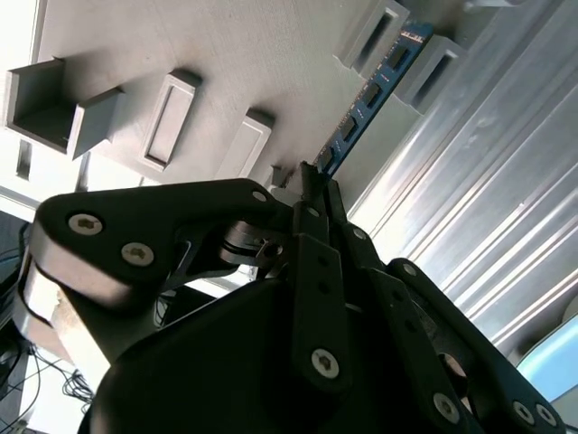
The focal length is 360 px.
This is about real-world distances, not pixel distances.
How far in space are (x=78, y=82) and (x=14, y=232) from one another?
1388 millimetres

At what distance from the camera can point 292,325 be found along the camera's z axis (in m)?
0.071

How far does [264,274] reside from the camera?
11.7 cm

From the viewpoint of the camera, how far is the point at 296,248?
0.319 feet

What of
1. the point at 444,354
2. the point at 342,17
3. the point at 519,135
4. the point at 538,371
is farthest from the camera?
the point at 538,371

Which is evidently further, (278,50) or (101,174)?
(101,174)

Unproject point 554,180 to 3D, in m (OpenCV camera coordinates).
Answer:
(0.175, -0.022, 0.233)

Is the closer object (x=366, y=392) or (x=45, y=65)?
(x=366, y=392)

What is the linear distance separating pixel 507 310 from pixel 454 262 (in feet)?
0.238

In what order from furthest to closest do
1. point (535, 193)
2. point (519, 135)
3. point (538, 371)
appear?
point (538, 371) → point (535, 193) → point (519, 135)

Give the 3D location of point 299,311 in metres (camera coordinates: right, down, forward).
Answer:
(0.002, 0.020, 0.075)

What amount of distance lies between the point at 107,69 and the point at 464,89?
0.205 meters

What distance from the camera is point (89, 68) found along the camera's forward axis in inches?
8.00

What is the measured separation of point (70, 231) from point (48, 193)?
0.222 metres

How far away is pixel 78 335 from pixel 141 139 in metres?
0.175

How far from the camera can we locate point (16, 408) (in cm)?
174.7

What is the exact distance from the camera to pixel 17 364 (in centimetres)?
164.0

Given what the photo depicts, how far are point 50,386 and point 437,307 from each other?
202.3cm

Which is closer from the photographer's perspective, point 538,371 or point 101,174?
point 101,174

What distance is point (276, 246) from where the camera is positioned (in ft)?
0.380

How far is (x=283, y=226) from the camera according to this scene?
0.388 feet

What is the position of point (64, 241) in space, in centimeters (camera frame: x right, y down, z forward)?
(-4.4, 0.5, 7.0)

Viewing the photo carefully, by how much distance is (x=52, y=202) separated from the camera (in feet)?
0.252
